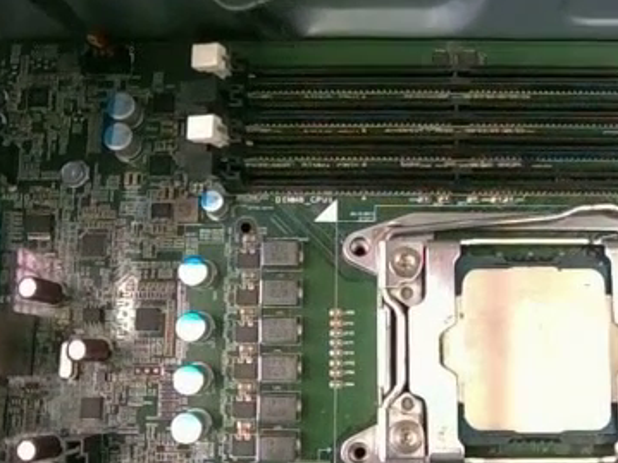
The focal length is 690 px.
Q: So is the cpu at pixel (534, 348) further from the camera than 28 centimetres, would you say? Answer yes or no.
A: No.
